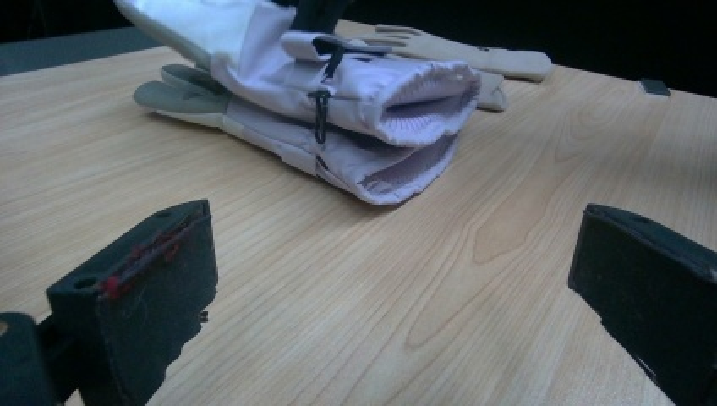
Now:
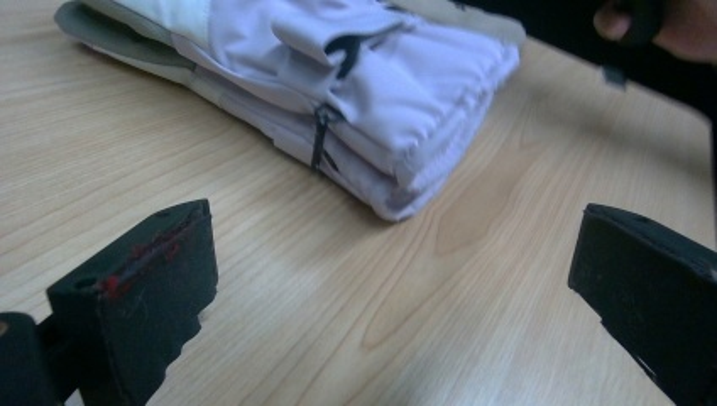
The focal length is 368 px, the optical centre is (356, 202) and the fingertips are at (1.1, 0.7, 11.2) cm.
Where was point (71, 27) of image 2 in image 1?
[145, 98]
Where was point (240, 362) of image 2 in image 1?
[295, 364]
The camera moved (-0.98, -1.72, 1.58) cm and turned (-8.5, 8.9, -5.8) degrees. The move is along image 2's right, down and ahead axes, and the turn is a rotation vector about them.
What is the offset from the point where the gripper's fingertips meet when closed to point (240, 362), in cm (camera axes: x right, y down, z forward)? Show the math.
Same point in image 1: (295, 364)
Lens distortion: small
Corrected for the turn = (295, 364) rotated by (8.5, -8.9, 5.8) degrees = (226, 298)
Parallax in y = 298 - 362 = -64 px
Pixels from centre = 298 - 202 = 96 px
Depth = (focal length * move down - pixels from centre * move ahead) / parallax = (368 * (-1.72) - 96 * 1.58) / (-64) = (-632.96 - 151.68) / (-64) = -784.64 / (-64) = 12.3 cm
Right of the camera = (x - centre x) * depth / focal length = (240 - 356) * 12.3 / 368 = -3.9 cm
Down from the camera = (y - centre y) * depth / focal length = (362 - 202) * 12.3 / 368 = 5.3 cm
Offset = (right, down, depth) - fingertips = (-3.9, 5.3, 12.3) - (1.1, 0.7, 11.2) = (-5.0, 4.6, 1.1) cm
If I closed now, would that point be between the fingertips? no
